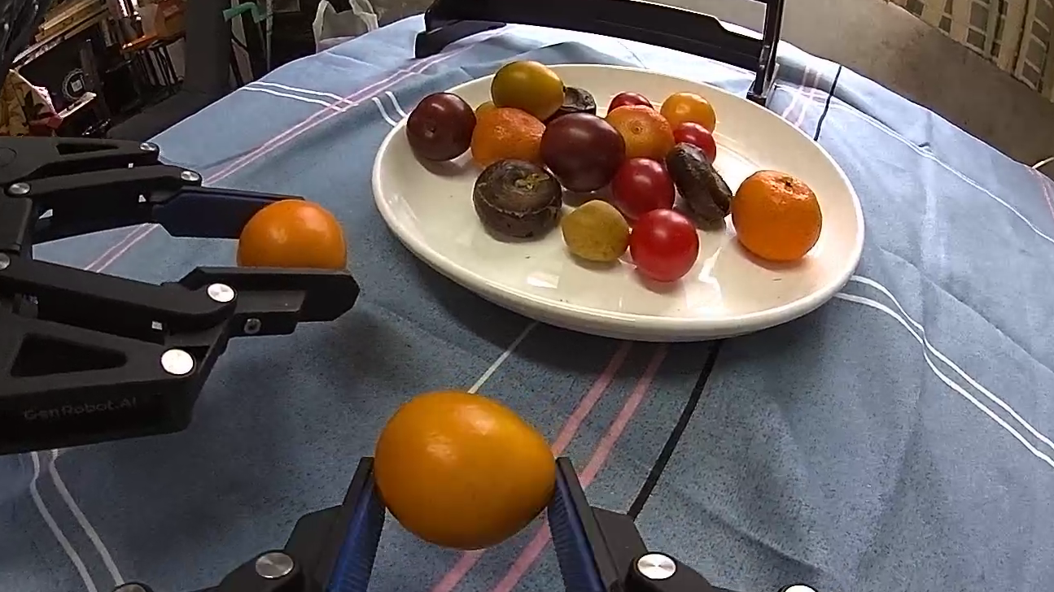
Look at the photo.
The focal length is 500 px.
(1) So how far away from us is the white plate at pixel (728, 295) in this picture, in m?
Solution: roughly 0.192 m
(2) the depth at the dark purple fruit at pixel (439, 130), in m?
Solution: roughly 0.249 m
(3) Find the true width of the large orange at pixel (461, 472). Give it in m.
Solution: roughly 0.038 m
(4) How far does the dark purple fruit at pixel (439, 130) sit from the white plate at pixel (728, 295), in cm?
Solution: roughly 16.7 cm
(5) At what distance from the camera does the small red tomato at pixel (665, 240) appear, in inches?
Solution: roughly 7.3 in
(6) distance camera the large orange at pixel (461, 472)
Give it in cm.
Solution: roughly 9.9 cm
